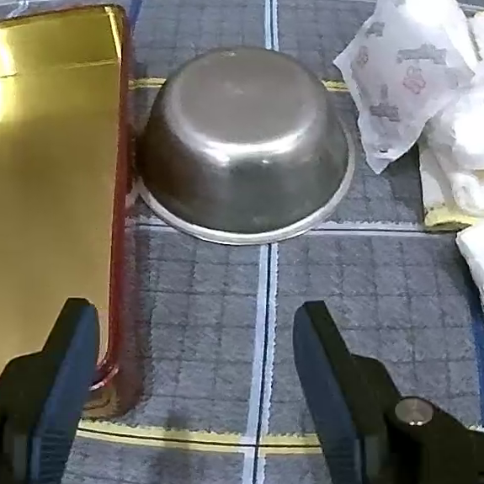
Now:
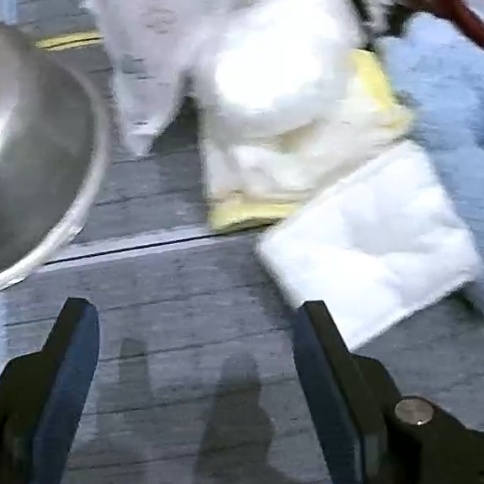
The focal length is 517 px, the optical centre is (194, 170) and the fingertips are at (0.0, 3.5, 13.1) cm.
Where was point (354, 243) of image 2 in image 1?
out of view
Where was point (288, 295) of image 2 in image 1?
[473, 270]
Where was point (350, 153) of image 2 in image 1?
out of view
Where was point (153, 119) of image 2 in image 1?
[393, 149]
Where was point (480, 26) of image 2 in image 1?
out of view
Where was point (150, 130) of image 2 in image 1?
[389, 156]
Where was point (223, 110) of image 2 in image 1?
[455, 148]
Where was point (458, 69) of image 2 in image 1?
out of view
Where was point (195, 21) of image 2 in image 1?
[441, 90]
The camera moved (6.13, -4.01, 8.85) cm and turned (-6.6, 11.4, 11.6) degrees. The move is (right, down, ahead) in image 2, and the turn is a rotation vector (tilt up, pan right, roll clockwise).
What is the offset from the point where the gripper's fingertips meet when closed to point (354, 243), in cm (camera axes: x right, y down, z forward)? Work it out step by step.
Same point in image 1: out of view, so can't triangulate
Estimated depth ≈ 14.9 cm
Right of the camera ≈ 4.8 cm
Down from the camera ≈ 2.2 cm
From the fingertips = (right, down, depth) − fingertips = (4.8, 2.2, 14.9) − (0.0, 3.5, 13.1) = (4.8, -1.3, 1.8) cm
Would the fingertips close on that exact spot? no
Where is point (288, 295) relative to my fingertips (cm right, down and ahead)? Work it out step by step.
Same point in image 1: (473, 270)
Lens distortion: significant, but it mostly cancels in the depth
Without the rotation = (473, 270) rotated by (6.6, -11.4, -11.6) degrees = (357, 161)
Shift in y = 161 − 295 = -134 px
Pixels from centre = 161 − 170 = -9 px
Depth = (focal length × move down − pixels from centre × move ahead) / shift = (517 × (-4.01) − (-9) × 8.85) / (-134) = (-2073.17 − (-79.65)) / (-134) = -1993.52 / (-134) = 14.9 cm
Right of the camera = (x − centre x) × depth / focal length = (288 − 194) × 14.9 / 517 = 2.7 cm
Down from the camera = (y − centre y) × depth / focal length = (295 − 170) × 14.9 / 517 = 3.6 cm
From the fingertips = (right, down, depth) − fingertips = (2.7, 3.6, 14.9) − (0.0, 3.5, 13.1) = (2.7, 0.1, 1.8) cm
Would the fingertips close on that exact spot? no
